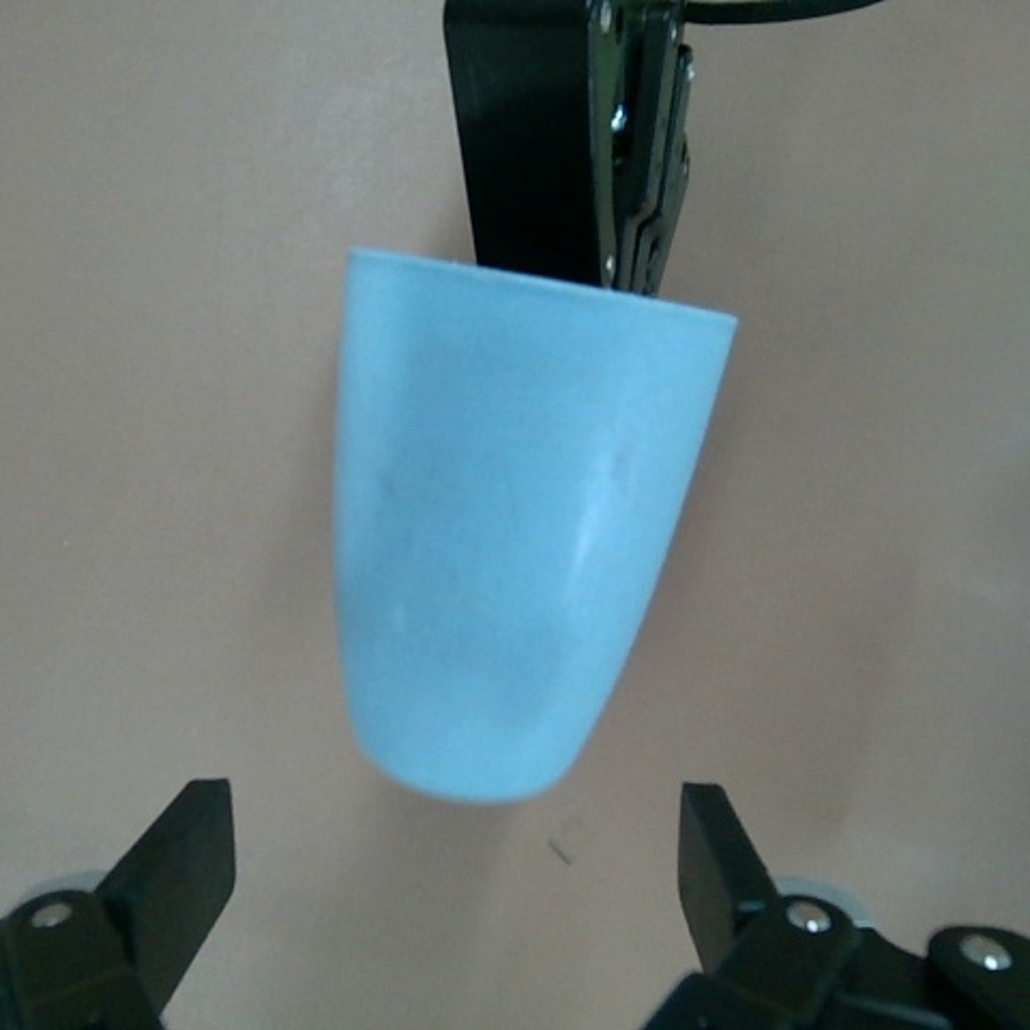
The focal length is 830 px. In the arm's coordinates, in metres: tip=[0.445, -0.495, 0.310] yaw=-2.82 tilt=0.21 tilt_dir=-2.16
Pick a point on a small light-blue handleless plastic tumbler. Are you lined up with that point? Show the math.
Small light-blue handleless plastic tumbler: pixel (522, 413)
Spot straight below the gripper: (400, 655)
Gap right in the image ≈ 0.013 m
Gap up in the image ≈ 0.082 m
Image right, in the arm's axes = (cos(yaw), sin(yaw)) = (cos(-2.82), sin(-2.82)) = (-0.949, -0.316)
Image up, in the arm's axes = (-sin(yaw), cos(yaw)) = (0.316, -0.949)
Move = gap right × image right + gap up × image up = 0.013 × (-0.949, -0.316) + 0.082 × (0.316, -0.949) = (0.014, -0.082) m
Goal = tip + move = (0.445, -0.495) + (0.014, -0.082) = (0.459, -0.577) m
Length of the move = √(0.014² + (-0.082)²) = 0.083 m
Lined up (within 0.02 m)? 0.083 ≥ 0.02, so no
